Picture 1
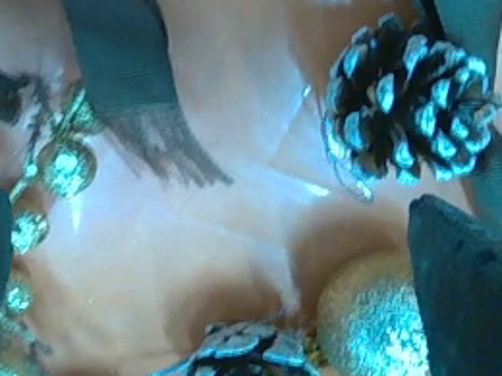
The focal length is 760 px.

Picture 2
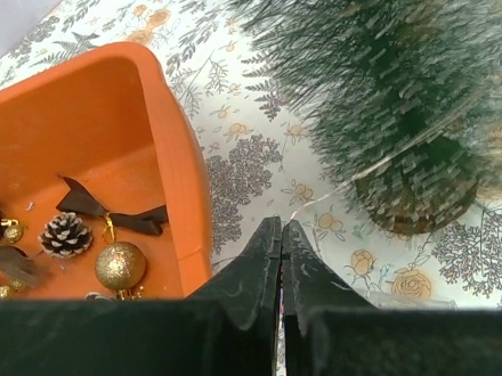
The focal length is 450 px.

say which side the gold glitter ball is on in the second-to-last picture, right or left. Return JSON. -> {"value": "right"}
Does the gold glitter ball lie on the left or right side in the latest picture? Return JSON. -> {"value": "left"}
